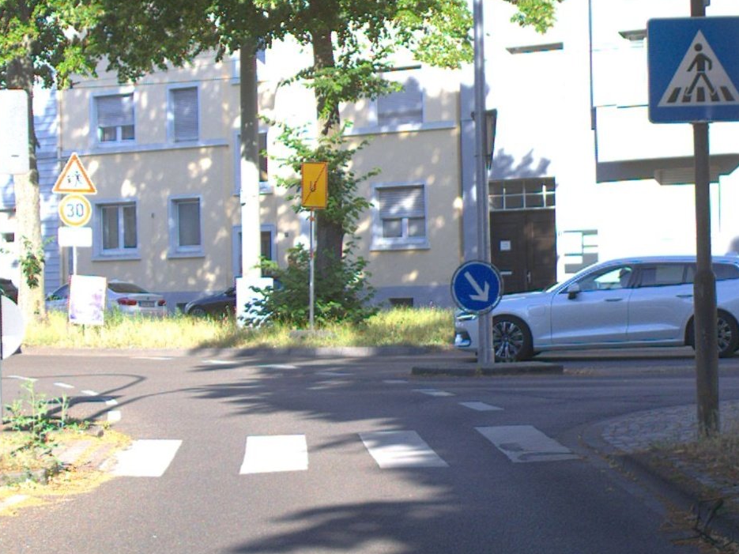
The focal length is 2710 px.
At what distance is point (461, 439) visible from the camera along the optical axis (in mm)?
21966

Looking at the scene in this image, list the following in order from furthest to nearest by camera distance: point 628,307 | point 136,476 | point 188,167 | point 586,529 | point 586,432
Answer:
1. point 188,167
2. point 628,307
3. point 586,432
4. point 136,476
5. point 586,529

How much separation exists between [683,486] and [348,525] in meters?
2.53

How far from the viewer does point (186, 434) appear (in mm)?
23548

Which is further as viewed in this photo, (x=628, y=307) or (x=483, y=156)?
(x=483, y=156)

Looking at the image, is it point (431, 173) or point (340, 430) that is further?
point (431, 173)

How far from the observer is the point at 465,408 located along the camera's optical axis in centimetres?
2605

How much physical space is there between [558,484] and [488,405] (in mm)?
8531

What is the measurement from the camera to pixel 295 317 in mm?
45014

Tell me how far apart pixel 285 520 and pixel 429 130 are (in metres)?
51.3

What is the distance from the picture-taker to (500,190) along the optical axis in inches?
2565

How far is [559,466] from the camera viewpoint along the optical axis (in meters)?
19.1

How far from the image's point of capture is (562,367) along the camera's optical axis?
32.7 m

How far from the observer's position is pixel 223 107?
71631 mm

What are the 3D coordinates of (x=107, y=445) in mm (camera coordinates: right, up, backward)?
(-2137, -1363, -22012)

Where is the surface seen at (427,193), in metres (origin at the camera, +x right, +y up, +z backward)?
(1.42, 2.05, -66.98)

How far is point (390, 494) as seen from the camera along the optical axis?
17266 mm

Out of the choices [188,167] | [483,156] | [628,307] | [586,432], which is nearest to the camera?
[586,432]

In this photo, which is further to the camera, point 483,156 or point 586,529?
point 483,156

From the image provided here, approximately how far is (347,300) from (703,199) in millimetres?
18102

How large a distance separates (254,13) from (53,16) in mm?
4281

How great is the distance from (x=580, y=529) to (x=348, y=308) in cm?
3056

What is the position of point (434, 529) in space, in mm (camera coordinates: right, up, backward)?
(360, -1401, -15145)
